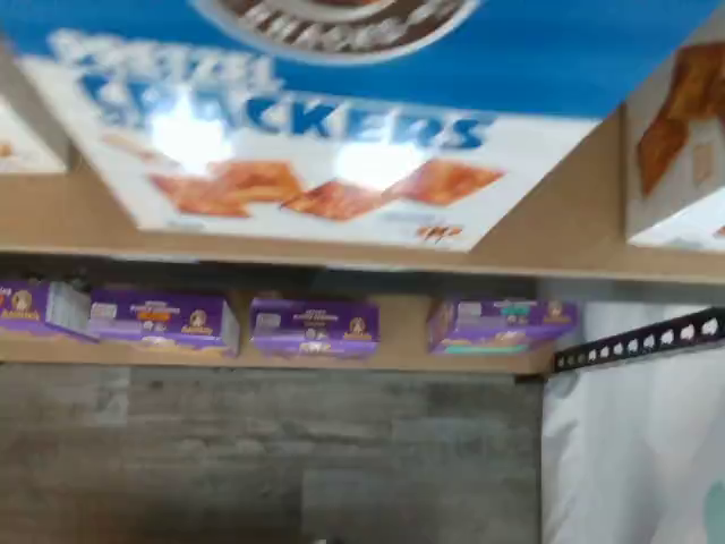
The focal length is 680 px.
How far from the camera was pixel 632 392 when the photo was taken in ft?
3.170

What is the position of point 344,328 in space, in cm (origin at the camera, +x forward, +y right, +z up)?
(73.8, -3.0, -4.7)

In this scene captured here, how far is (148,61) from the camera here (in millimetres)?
155

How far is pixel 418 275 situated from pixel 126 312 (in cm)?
49.1

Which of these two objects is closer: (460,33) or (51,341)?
(460,33)

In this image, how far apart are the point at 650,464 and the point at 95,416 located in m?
0.773

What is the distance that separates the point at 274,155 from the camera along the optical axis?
0.650 ft

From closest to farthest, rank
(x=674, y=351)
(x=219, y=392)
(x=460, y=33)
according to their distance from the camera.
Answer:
(x=460, y=33) → (x=674, y=351) → (x=219, y=392)

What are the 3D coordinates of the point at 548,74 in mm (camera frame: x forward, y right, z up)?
(148, 38, 45)

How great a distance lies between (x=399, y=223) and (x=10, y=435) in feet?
2.901

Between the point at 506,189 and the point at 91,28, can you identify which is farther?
the point at 506,189

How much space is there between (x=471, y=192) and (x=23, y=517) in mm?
931

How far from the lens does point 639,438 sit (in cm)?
96.1

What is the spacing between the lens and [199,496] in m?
0.949

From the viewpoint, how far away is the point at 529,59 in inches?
5.64

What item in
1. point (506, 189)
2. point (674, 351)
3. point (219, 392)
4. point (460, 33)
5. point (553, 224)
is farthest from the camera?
point (219, 392)

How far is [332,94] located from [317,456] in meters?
0.863

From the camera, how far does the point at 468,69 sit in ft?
0.487

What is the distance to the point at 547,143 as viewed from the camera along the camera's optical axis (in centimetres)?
18.2

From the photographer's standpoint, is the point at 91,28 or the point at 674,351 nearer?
the point at 91,28

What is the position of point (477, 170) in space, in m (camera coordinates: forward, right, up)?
(0.202, 0.031, 0.034)

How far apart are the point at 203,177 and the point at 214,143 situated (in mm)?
29

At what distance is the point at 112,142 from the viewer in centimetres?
19.8
